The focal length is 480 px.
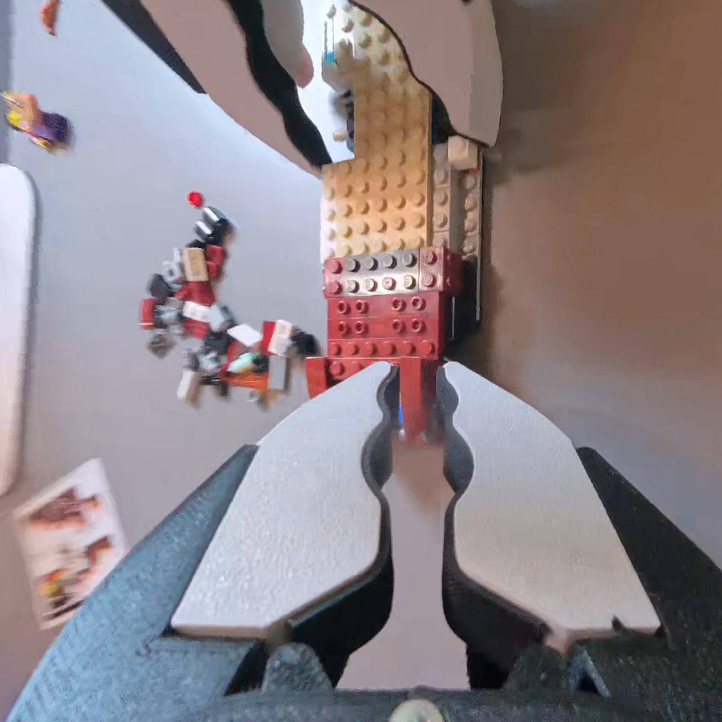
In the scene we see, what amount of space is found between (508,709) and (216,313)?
231 millimetres

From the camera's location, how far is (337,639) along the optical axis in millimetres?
68

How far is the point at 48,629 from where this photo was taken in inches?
13.09

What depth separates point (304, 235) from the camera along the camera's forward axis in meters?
0.238

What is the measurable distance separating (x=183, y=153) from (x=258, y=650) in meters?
0.277

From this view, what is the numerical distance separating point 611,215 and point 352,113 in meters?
0.113

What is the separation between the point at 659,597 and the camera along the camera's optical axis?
60 millimetres

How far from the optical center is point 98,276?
31.8cm

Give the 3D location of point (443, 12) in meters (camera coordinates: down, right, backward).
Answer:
(-0.093, 0.023, -0.136)

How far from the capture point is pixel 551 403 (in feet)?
0.570

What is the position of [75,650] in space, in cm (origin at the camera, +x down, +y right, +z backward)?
(3.7, -3.5, -6.2)

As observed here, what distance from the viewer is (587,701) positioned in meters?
0.047

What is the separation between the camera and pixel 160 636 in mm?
63

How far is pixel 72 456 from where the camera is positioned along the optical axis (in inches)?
12.83

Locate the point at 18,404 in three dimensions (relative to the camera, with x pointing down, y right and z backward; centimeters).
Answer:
(3.2, -22.5, -35.4)
